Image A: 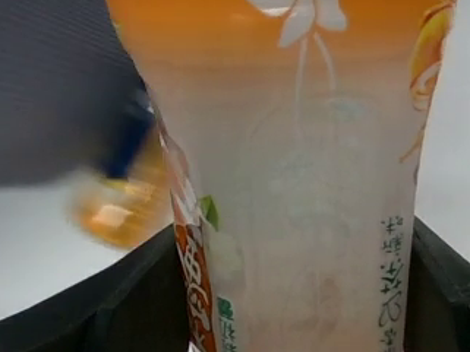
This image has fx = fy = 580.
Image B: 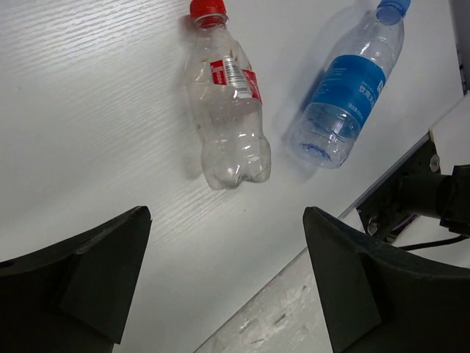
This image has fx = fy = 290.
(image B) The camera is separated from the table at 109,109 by 23.0 cm.
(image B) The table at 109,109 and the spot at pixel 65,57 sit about 4.6 cm from each other.
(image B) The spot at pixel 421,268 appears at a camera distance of 6.9 cm.
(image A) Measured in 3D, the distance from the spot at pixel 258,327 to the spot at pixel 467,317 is 3.5 cm.
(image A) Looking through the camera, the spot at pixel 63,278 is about 54.6 cm away.
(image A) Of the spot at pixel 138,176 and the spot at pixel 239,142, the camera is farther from the spot at pixel 138,176.
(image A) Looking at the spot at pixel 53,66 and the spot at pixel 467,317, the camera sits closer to the spot at pixel 467,317.
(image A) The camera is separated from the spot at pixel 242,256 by 9.3 cm.
